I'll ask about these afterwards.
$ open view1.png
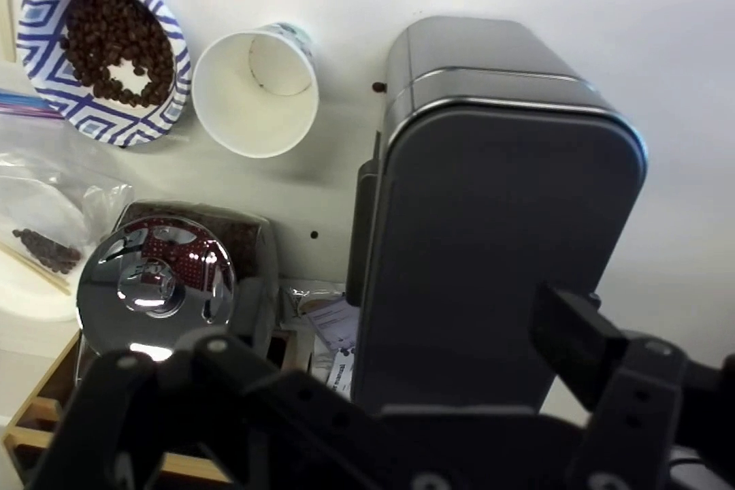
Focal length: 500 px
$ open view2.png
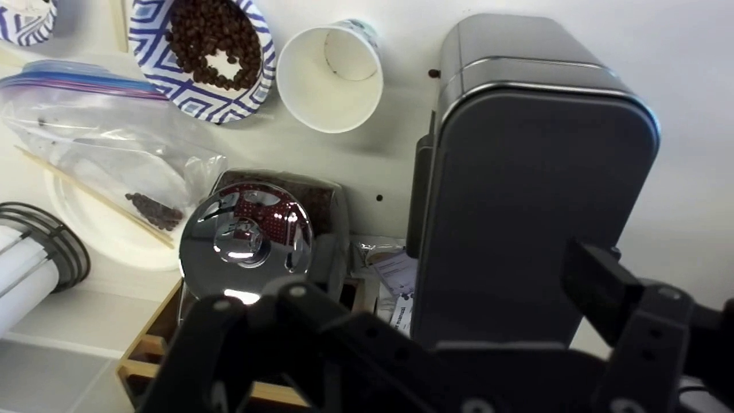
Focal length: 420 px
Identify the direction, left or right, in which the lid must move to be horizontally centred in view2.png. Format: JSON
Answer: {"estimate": "right"}
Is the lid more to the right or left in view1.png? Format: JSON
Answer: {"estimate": "left"}
